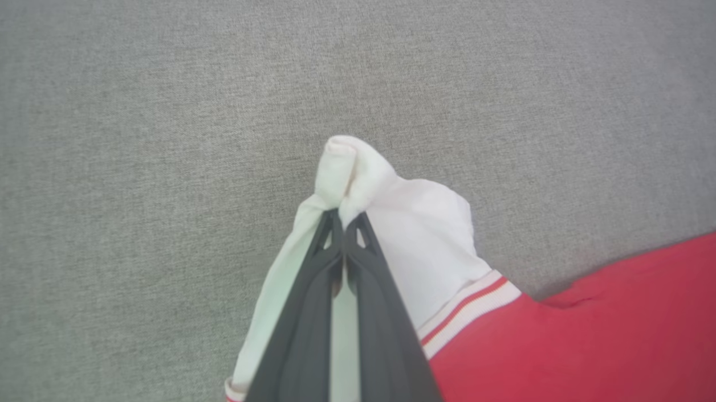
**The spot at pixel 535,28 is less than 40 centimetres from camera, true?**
yes

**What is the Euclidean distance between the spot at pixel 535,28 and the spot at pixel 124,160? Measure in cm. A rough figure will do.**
29 centimetres

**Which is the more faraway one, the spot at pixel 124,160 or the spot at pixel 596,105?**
the spot at pixel 596,105

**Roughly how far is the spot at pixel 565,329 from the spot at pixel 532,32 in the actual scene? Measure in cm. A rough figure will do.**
21 centimetres

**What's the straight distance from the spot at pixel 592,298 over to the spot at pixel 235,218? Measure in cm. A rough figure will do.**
22 centimetres

